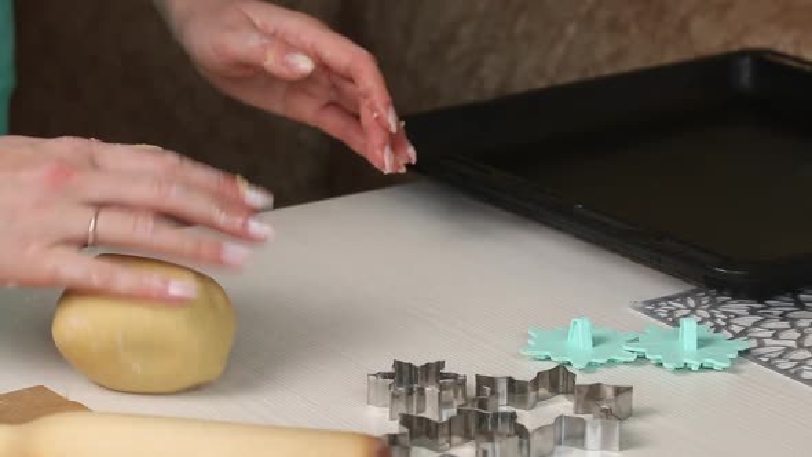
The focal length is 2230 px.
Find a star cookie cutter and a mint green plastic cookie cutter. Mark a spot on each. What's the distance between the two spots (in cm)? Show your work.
Star cookie cutter: at (525, 388), depth ≈ 107.4 cm
Mint green plastic cookie cutter: at (687, 347), depth ≈ 113.3 cm
Offset in the image plane ≈ 8.7 cm
Depth offset = 113.3 − 107.4 = 5.9 cm
Straight-line distance = √(offset in the image plane² + depth offset²) = √(8.7² + 5.9²) = 10.5 cm
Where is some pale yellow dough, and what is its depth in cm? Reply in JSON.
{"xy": [147, 335], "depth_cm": 105.8}
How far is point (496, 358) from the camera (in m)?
1.129
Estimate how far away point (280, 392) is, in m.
1.087
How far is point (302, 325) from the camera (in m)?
1.173
